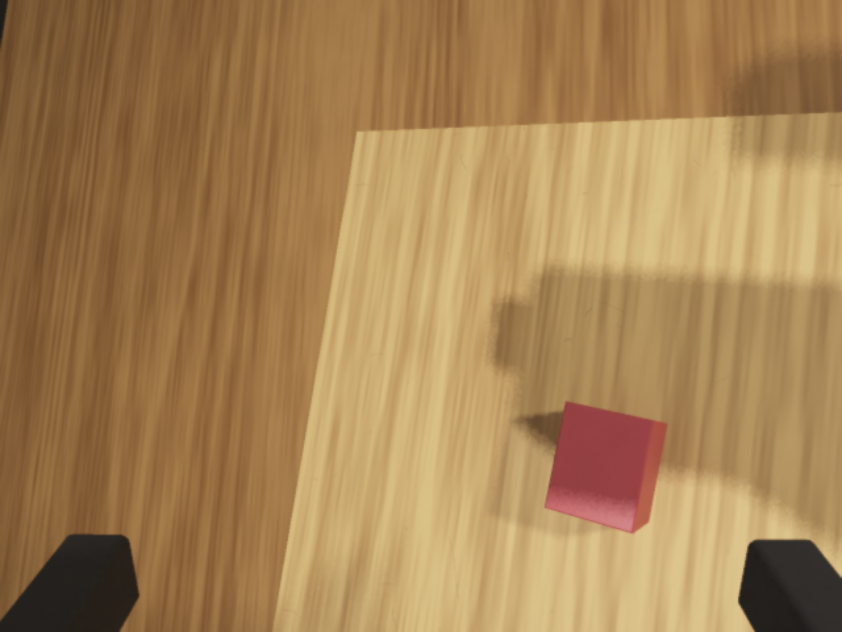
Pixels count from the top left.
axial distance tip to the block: 14.0 centimeters.
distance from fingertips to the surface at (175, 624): 35.2 centimeters.
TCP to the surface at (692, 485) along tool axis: 16.2 centimeters.
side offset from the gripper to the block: Right: 6.6 centimeters.
